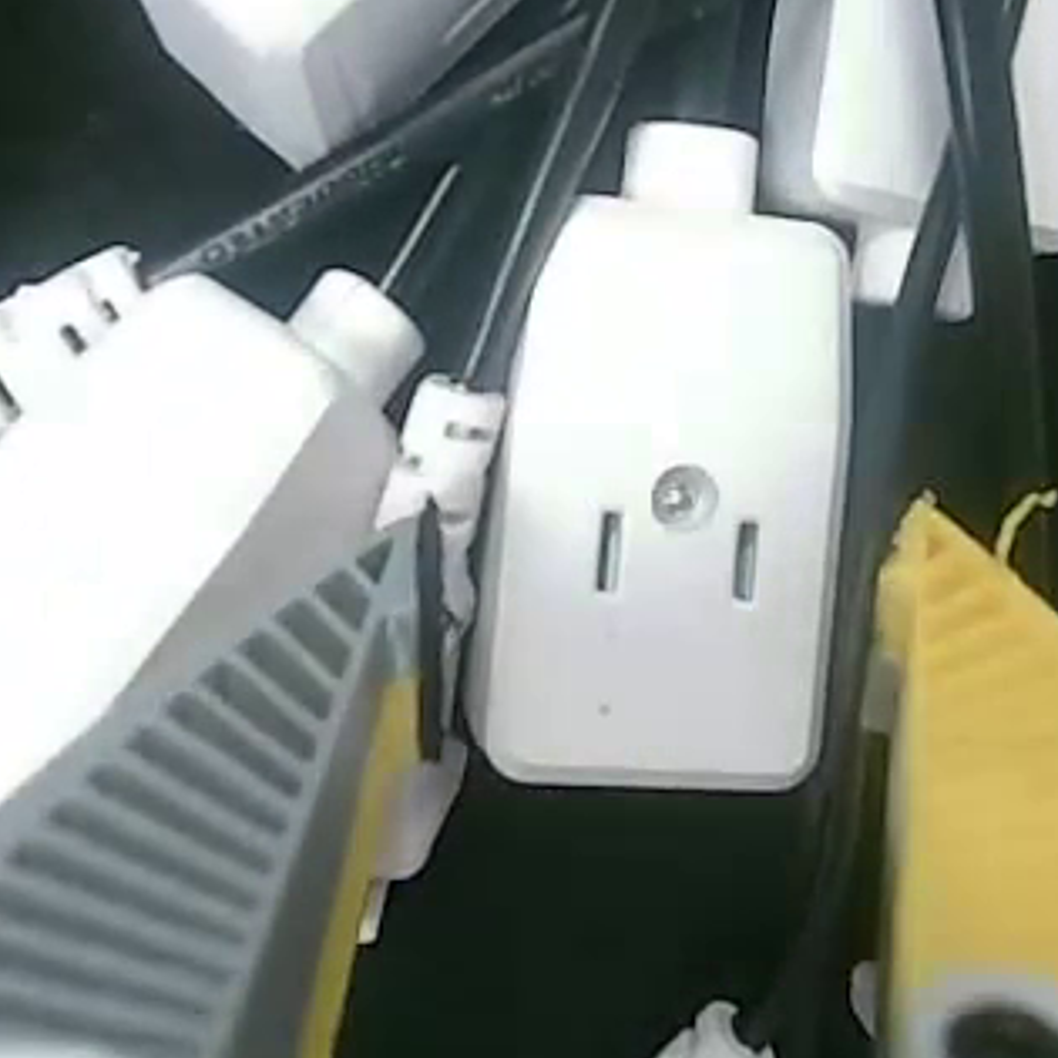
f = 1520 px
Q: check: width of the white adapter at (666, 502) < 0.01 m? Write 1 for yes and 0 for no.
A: 0
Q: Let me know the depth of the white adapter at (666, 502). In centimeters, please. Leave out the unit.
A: 12.9
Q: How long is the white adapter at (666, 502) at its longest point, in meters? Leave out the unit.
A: 0.056
